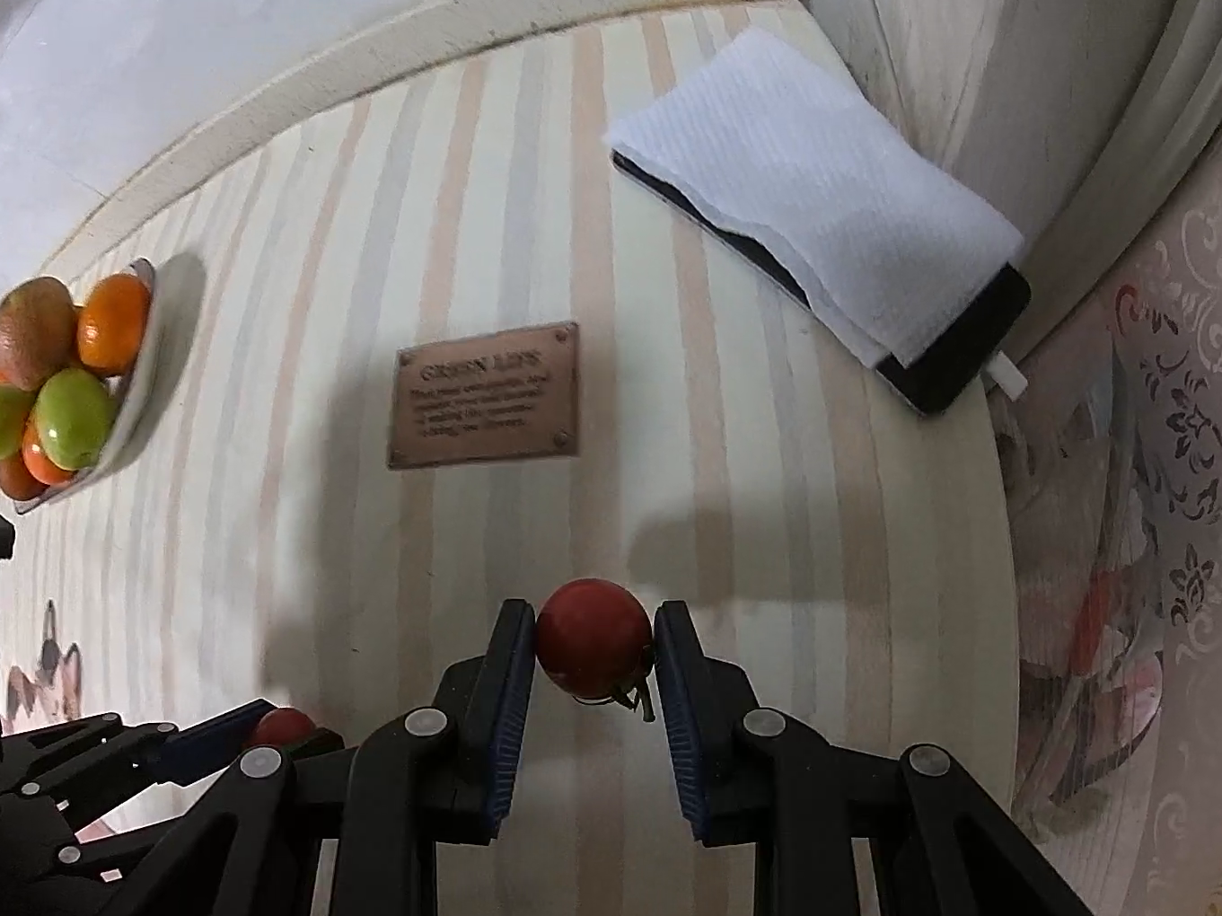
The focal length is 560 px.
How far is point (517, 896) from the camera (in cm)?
14.8
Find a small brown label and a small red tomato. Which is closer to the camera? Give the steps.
Small brown label: at (484, 398), depth ~ 19.2 cm
Small red tomato: at (593, 629), depth ~ 11.4 cm
Depths: 11.4 < 19.2
Answer: small red tomato
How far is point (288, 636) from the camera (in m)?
0.192
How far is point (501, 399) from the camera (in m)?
0.190
